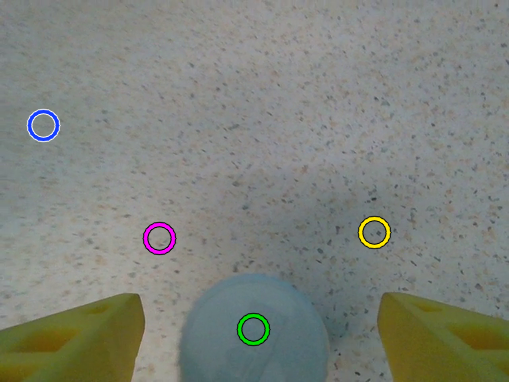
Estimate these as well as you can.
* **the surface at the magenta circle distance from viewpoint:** 0.190 m
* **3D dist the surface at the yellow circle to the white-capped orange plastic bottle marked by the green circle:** 0.111 m
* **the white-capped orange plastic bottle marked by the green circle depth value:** 0.081 m
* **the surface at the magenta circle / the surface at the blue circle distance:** 0.152 m
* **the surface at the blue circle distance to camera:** 0.249 m
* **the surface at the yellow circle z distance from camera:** 0.170 m
